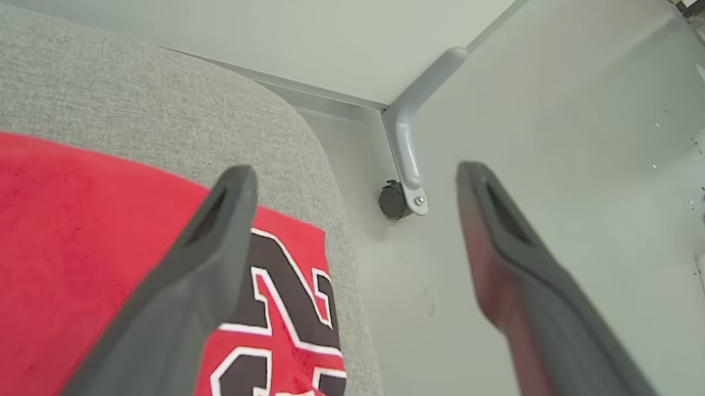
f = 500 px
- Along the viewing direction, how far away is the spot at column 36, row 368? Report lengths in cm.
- 15.0 cm
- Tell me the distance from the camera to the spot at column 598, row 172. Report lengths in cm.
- 157.3 cm
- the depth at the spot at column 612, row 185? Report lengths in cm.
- 159.1 cm
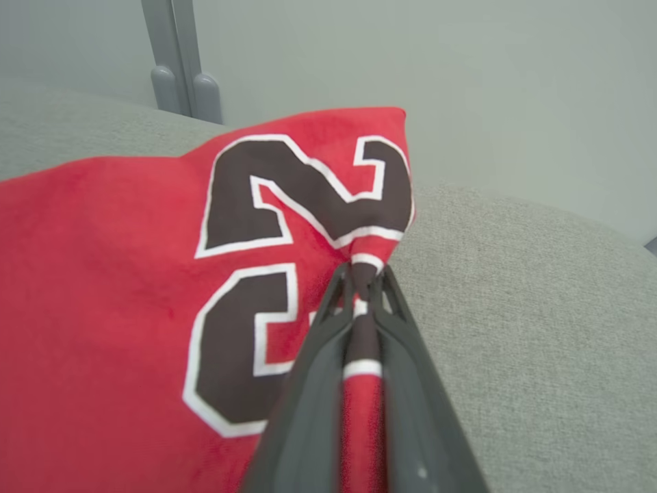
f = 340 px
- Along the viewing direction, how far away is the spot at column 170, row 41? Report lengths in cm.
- 51.3 cm
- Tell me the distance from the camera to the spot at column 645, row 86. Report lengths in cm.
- 44.0 cm
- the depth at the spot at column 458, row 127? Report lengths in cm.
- 53.5 cm
